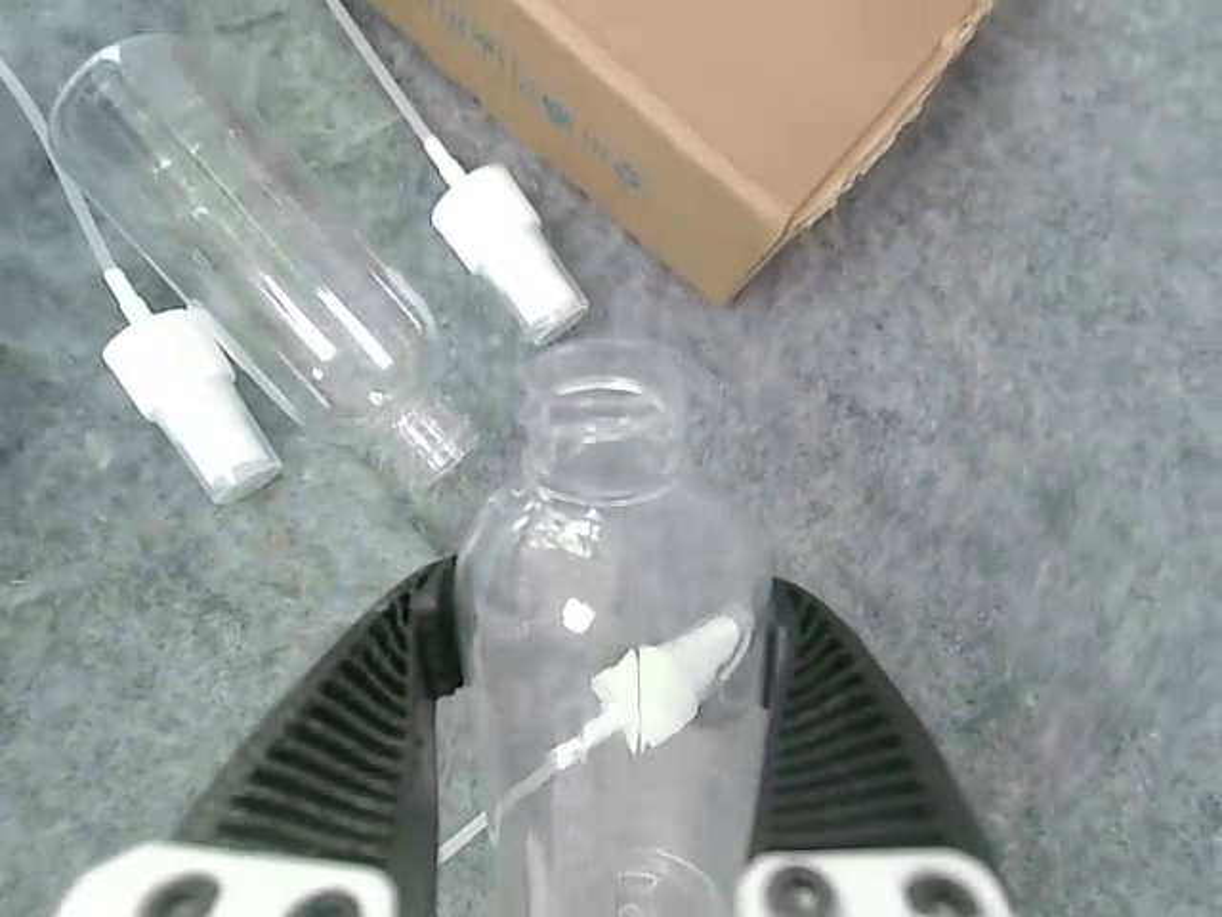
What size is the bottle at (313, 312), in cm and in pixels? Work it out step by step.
Actual span ≈ 14.2 cm
Edges: (87, 61), (453, 467)
Span in the image = sqrt((453 - 87)^2 + (467 - 61)^2) = 547 px
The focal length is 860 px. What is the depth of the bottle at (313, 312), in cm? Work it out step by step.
Distance from the camera = focal length * actual span / span in the image = 860 * 14.2 / 547 = 22.3 cm
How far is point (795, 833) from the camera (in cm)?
8.6
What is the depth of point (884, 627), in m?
0.224
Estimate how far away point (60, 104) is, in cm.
22.0
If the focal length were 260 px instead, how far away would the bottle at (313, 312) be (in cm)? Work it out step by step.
Distance from the camera = focal length * actual span / span in the image = 260 * 14.2 / 547 = 6.7 cm
